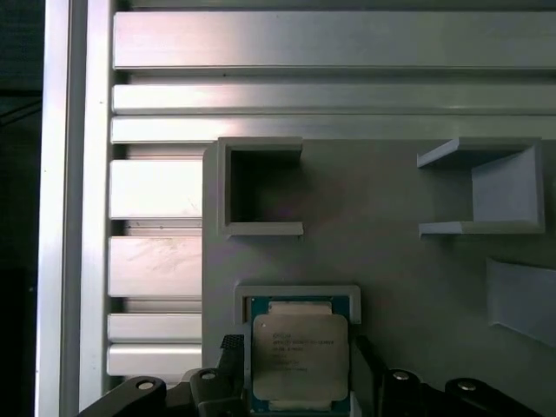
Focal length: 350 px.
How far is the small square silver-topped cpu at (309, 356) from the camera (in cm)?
15.7
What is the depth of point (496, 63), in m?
0.181
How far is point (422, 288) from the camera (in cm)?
16.9
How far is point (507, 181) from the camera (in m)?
0.145
